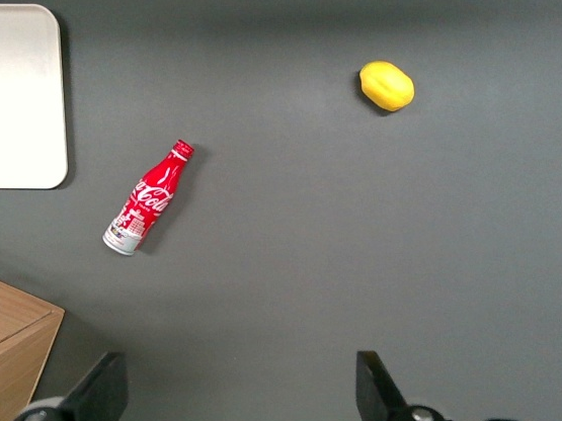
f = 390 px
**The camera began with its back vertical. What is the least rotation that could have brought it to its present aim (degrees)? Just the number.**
84

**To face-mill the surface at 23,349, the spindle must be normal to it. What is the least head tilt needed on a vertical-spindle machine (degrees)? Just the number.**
90

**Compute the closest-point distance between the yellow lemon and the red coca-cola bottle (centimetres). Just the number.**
25.3

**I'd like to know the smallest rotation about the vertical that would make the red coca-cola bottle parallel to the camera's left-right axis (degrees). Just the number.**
54

